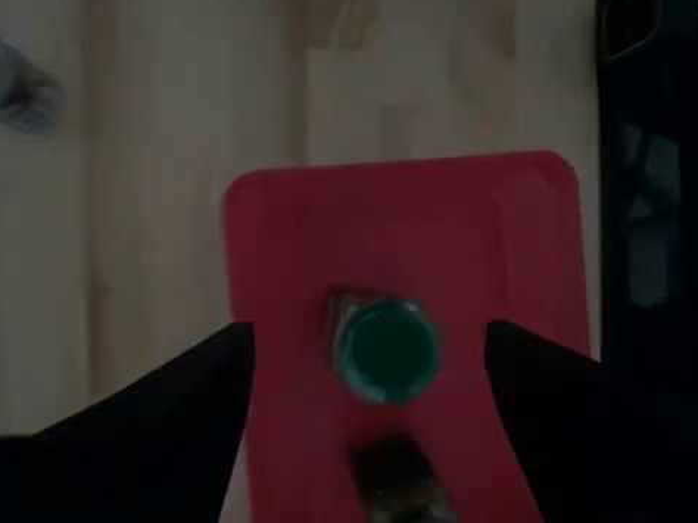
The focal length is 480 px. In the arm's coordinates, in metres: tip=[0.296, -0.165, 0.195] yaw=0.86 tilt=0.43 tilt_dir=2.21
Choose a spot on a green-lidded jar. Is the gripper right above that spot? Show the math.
Green-lidded jar: pixel (388, 348)
Going straight down, the gripper lands at: (316, 313)
Error right in the image: about 0.025 m
Error up in the image: about -0.012 m
Image right, in the arm's axes = (cos(yaw), sin(yaw)) = (cos(0.86), sin(0.86)) = (0.652, 0.758)
Image up, in the arm's axes = (-sin(yaw), cos(yaw)) = (-0.758, 0.652)
Move = error right * image right + error up * image up = 0.025 * (0.652, 0.758) + (-0.012) * (-0.758, 0.652) = (0.025, 0.011) m
New position = tip + move = (0.296, -0.165) + (0.025, 0.011) = (0.321, -0.154) m
Distance to move = sqrt(0.025^2 + 0.011^2) = 0.027 m
Lined up (within 0.02 m)? 0.027 >= 0.02, so no
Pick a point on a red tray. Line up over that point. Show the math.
Red tray: pixel (296, 245)
Going straight down, the gripper lands at: (316, 313)
Error right in the image: about -0.013 m
Error up in the image: about 0.044 m
Image right, in the arm's axes = (cos(yaw), sin(yaw)) = (cos(0.86), sin(0.86)) = (0.652, 0.758)
Image up, in the arm's axes = (-sin(yaw), cos(yaw)) = (-0.758, 0.652)
Move = error right * image right + error up * image up = -0.013 * (0.652, 0.758) + 0.044 * (-0.758, 0.652) = (-0.042, 0.019) m
New position = tip + move = (0.296, -0.165) + (-0.042, 0.019) = (0.254, -0.146) m
Distance to move = sqrt((-0.042)^2 + 0.019^2) = 0.046 m
Lined up before moving (within 0.02 m)? 0.046 >= 0.02, so no
